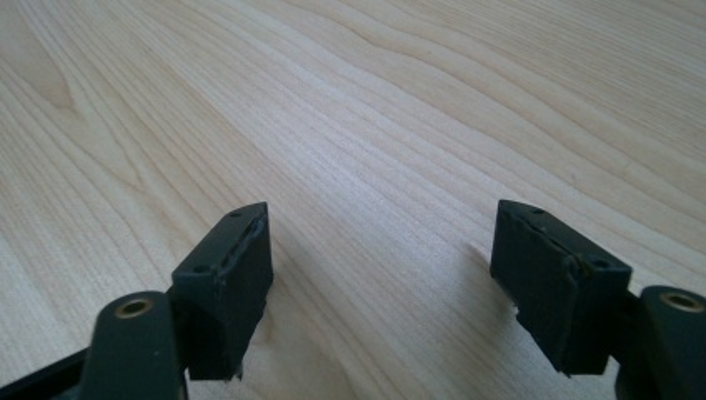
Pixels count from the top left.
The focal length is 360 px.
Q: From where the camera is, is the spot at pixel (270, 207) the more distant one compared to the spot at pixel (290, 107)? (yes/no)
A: No
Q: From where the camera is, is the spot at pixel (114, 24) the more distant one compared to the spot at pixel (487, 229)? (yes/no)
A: Yes
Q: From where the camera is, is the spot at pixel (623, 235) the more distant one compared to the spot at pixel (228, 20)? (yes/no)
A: No
